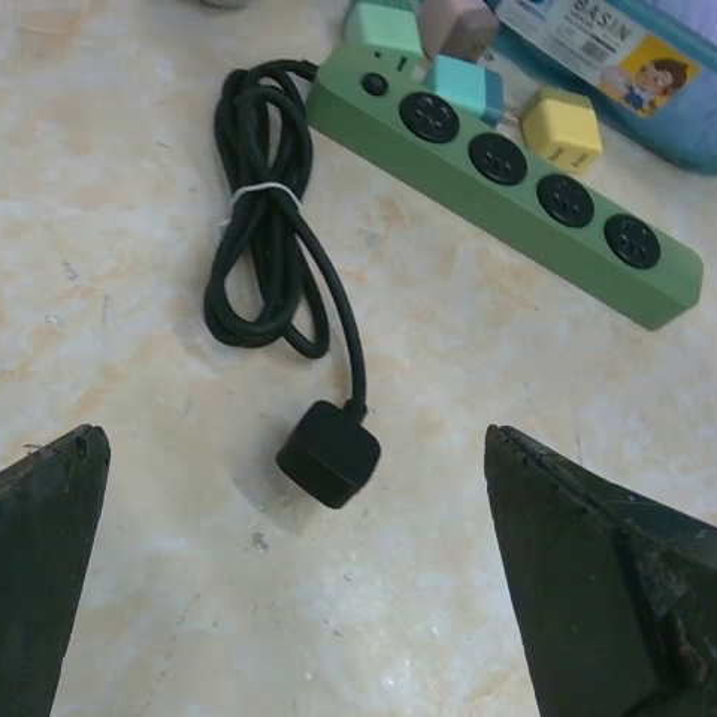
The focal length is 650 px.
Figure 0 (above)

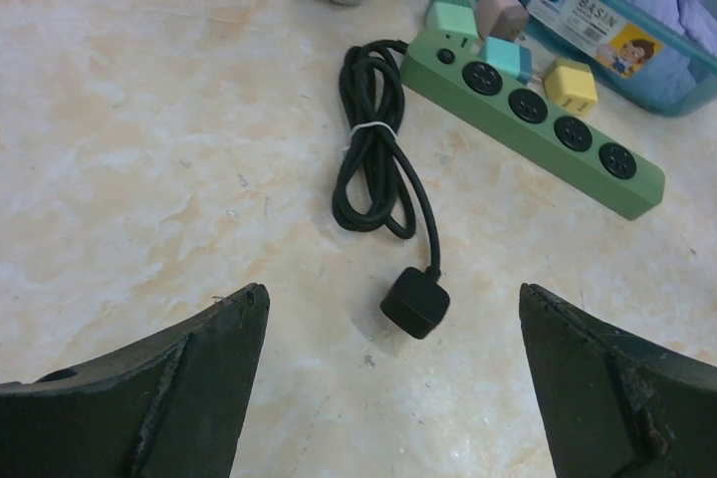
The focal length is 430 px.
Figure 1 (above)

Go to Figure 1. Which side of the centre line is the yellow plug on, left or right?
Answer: right
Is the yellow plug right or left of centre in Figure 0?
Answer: right
